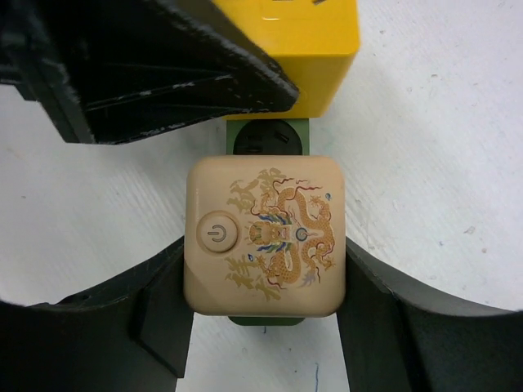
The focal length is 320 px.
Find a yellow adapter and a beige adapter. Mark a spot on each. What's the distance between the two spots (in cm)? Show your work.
Yellow adapter: at (327, 40), depth ≈ 11.3 cm
Beige adapter: at (263, 237), depth ≈ 11.1 cm
Offset across the image ≈ 7.3 cm
Depth offset = 11.3 - 11.1 = 0.2 cm
Distance = sqrt(offset across the image^2 + depth offset^2) = sqrt(7.3^2 + 0.2^2) = 7.3 cm
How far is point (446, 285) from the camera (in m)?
0.198
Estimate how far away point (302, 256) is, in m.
0.111
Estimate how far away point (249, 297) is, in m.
0.110
